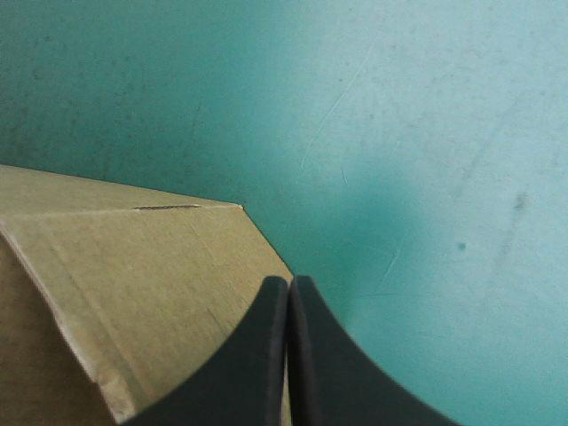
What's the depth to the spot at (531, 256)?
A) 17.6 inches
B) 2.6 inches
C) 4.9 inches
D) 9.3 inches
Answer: D)
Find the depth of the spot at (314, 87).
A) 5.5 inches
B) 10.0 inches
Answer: B)
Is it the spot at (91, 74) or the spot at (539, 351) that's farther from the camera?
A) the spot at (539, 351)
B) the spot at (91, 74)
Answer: B)
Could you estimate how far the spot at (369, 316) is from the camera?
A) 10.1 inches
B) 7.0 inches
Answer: A)
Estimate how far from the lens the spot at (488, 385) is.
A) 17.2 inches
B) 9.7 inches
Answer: B)
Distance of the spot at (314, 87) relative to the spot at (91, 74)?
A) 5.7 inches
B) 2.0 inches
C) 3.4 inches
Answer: A)
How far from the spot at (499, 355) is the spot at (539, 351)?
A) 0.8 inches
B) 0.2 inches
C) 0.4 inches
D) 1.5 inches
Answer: A)
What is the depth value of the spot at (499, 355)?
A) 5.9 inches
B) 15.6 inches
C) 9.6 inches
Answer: C)
